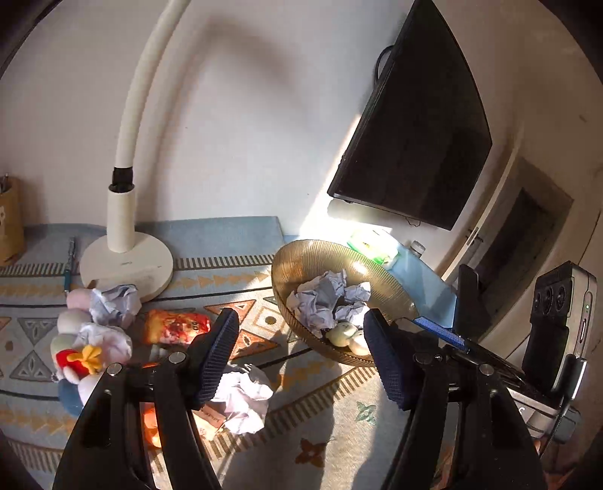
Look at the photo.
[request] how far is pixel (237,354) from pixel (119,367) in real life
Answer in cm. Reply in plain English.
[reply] The distance is about 21.9 centimetres.
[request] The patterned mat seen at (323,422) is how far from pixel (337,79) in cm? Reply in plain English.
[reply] Around 57.7 centimetres, point to point.
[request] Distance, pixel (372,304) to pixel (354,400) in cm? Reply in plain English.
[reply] I'd say 21.2 centimetres.
